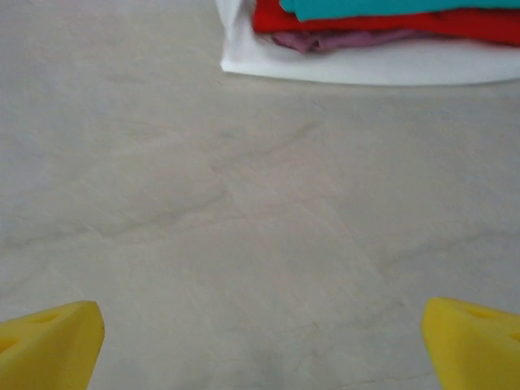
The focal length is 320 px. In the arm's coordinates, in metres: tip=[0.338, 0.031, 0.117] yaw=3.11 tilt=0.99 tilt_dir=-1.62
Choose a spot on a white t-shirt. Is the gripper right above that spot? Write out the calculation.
White t-shirt: at (357, 69)
Going straight down, the gripper lands at: (258, 349)
Error right in the picture ≈ 0.089 m
Error up in the picture ≈ 0.219 m
Picture right, in the arm's axes = (cos(yaw), sin(yaw)) = (cos(3.11), sin(3.11)) = (-1.000, 0.032)
Picture up, in the arm's axes = (-sin(yaw), cos(yaw)) = (-0.032, -1.000)
Move = error right · picture right + error up · picture up = 0.089 · (-1.000, 0.032) + 0.219 · (-0.032, -1.000) = (-0.096, -0.216) m
New position = tip + move = (0.338, 0.031) + (-0.096, -0.216) = (0.242, -0.185) m
Length of the move = √((-0.096)² + (-0.216)²) = 0.236 m
Lined up (within 0.02 m)? 0.236 ≥ 0.02, so no
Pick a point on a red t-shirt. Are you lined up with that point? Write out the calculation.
Red t-shirt: at (455, 24)
Going straight down, the gripper lands at: (258, 349)
Error right in the picture ≈ 0.165 m
Error up in the picture ≈ 0.236 m
Picture right, in the arm's axes = (cos(yaw), sin(yaw)) = (cos(3.11), sin(3.11)) = (-1.000, 0.032)
Picture up, in the arm's axes = (-sin(yaw), cos(yaw)) = (-0.032, -1.000)
Move = error right · picture right + error up · picture up = 0.165 · (-1.000, 0.032) + 0.236 · (-0.032, -1.000) = (-0.173, -0.231) m
New position = tip + move = (0.338, 0.031) + (-0.173, -0.231) = (0.165, -0.200) m
Length of the move = √((-0.173)² + (-0.231)²) = 0.289 m
Lined up (within 0.02 m)? 0.289 ≥ 0.02, so no
